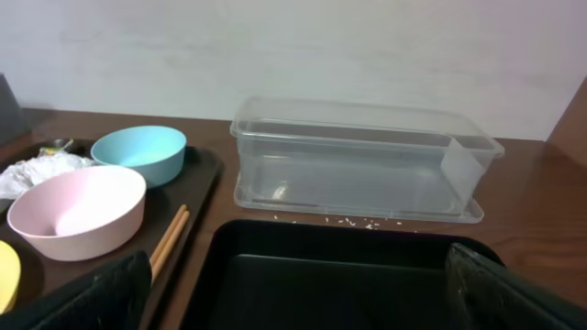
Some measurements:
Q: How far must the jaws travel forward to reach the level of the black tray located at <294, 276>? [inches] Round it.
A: 6
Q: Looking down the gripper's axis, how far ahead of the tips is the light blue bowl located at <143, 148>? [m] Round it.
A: 0.35
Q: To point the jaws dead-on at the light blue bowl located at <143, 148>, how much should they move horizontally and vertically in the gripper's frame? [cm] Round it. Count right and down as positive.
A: [-23, 9]
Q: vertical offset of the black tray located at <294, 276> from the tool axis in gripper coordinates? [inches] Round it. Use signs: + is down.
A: 6
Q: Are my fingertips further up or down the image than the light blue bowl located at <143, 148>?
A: down
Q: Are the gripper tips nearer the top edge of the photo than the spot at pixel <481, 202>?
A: no
